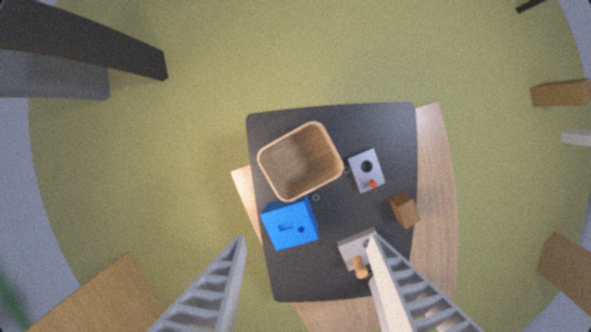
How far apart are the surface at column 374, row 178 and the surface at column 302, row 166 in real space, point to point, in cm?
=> 17 cm
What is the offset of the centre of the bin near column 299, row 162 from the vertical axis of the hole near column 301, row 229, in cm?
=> 15 cm
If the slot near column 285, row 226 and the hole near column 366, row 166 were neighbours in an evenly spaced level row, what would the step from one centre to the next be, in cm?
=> 22 cm
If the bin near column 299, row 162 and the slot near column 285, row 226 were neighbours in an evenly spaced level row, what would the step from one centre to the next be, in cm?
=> 15 cm
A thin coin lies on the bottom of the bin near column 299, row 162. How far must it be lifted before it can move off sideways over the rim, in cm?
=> 11 cm
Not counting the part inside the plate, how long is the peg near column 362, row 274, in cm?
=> 7 cm
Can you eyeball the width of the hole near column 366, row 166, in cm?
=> 3 cm
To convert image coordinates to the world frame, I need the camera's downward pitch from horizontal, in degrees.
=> 80 deg
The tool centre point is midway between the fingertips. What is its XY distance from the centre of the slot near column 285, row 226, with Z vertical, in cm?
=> 16 cm
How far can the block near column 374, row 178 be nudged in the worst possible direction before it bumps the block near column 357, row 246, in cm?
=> 11 cm
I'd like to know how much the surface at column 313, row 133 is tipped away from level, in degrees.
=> 1 deg
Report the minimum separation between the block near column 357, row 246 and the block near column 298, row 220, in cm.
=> 8 cm
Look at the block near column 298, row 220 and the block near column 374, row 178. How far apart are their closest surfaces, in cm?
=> 12 cm
